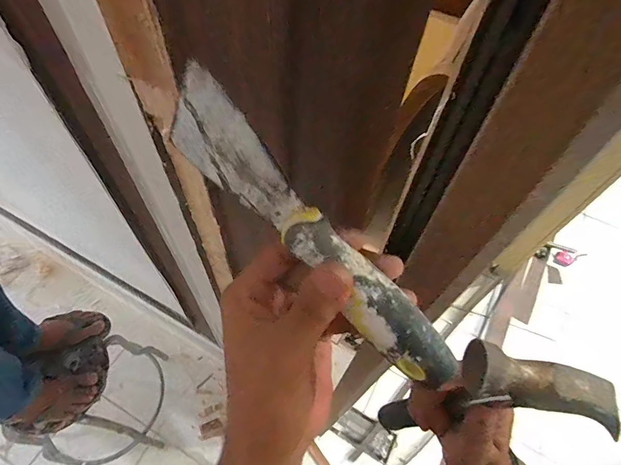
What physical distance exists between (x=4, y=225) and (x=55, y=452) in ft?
3.363

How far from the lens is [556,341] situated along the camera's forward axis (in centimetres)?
163.2

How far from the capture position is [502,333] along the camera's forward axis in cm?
166.3

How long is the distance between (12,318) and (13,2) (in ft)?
2.546

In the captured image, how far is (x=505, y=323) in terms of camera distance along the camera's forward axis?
1.681 m

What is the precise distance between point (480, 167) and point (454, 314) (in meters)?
1.589

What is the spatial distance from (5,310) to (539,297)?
6.324ft

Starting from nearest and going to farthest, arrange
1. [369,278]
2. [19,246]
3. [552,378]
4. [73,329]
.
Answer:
[369,278] → [552,378] → [73,329] → [19,246]

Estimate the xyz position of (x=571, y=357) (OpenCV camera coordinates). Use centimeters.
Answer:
(111.0, 53.0, 161.7)

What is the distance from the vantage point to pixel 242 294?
0.209m

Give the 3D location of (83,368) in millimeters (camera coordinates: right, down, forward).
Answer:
(-599, 358, 1006)

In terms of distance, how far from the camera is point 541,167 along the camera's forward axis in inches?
6.66

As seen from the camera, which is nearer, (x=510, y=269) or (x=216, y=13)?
(x=216, y=13)

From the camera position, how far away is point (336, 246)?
0.181 metres

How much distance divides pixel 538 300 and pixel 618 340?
0.384m

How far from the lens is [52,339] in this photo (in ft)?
3.168

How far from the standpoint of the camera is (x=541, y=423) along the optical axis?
1468 mm

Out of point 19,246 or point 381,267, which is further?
point 19,246

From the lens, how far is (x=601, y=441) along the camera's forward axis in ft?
4.728

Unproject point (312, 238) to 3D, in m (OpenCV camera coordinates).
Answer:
(0.001, 0.003, 0.180)

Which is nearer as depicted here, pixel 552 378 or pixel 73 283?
pixel 552 378

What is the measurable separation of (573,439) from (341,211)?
1.699 meters

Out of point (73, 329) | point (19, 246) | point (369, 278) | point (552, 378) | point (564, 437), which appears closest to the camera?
point (369, 278)
